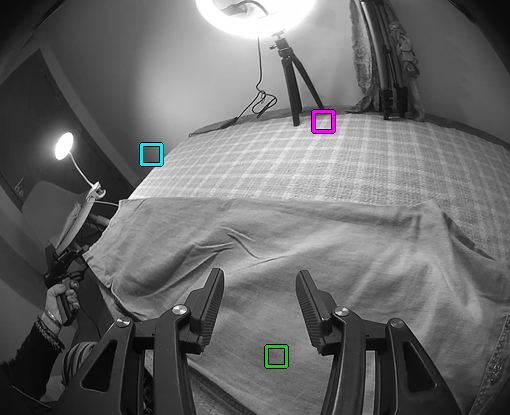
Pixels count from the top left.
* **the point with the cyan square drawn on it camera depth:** 1.073 m
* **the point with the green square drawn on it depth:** 0.141 m
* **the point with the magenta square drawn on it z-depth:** 0.365 m
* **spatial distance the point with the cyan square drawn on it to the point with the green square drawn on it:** 1.261 m
